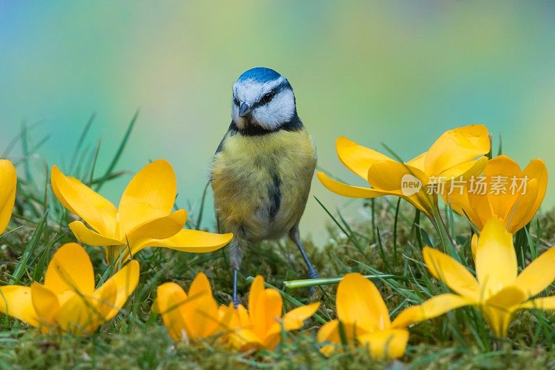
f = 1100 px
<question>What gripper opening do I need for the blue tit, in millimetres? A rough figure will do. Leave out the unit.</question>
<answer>38</answer>
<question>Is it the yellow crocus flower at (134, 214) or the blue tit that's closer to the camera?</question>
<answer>yellow crocus flower</answer>
